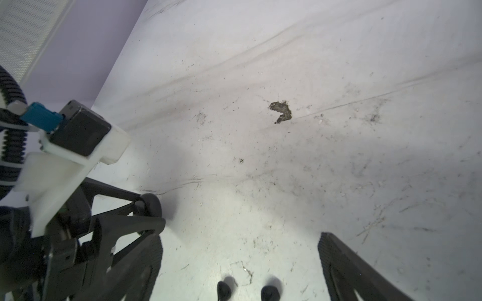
Q1. In 3D, how far are the fingertips from the small dark scrap @ 280,107?
A1. About 153 mm.

